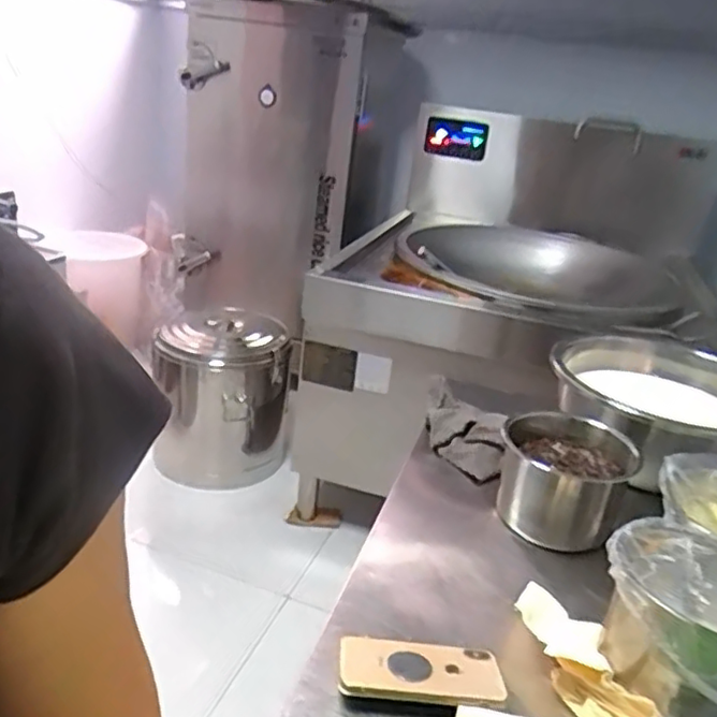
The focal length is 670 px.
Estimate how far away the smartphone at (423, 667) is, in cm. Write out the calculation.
Edges: (338, 664), (504, 680)
Real size across the line of sight ≈ 14.5 cm
Apparent size = sqrt((504 - 338)^2 + (680 - 664)^2) = 167 px
Distance from the camera = focal length * real size / apparent size = 670 * 14.5 / 167 = 58.2 cm
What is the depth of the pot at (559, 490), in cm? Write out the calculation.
Edges: (500, 464), (641, 464)
Real size across the line of sight ≈ 17.3 cm
Apparent size = 641 - 500 = 141 px
Distance from the camera = focal length * real size / apparent size = 670 * 17.3 / 141 = 82.2 cm
